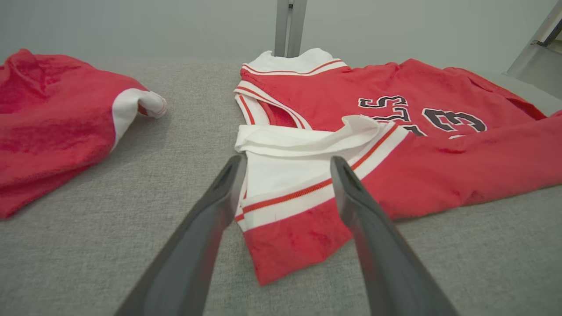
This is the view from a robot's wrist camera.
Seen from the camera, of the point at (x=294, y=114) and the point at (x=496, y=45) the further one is the point at (x=496, y=45).
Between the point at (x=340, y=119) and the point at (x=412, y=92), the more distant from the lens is the point at (x=412, y=92).
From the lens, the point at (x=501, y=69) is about 86.7 cm away.
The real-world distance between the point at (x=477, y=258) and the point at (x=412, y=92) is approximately 21.6 cm.
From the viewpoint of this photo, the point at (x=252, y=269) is 12.9 cm away.
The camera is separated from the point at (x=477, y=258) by 14.6 cm.
